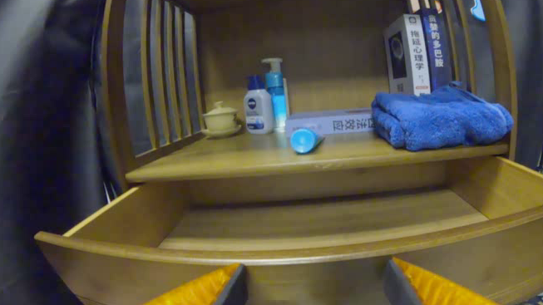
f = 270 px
(1) Calculate the distance from the wooden drawer at pixel <509, 245> to point <348, 195>. Not visible? Then just say 'can't see it'.
Solution: 32.2 centimetres
(2) Point to the folded blue towel. Not visible? Then just say 'can't see it'.
Solution: <442, 118>
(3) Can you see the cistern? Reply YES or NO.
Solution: NO
(4) the depth at point <410, 76>?
Solution: 43.6 centimetres
(5) Find a saucer and give the pixel. Not visible? Then just say 'can't see it'.
Solution: <222, 133>
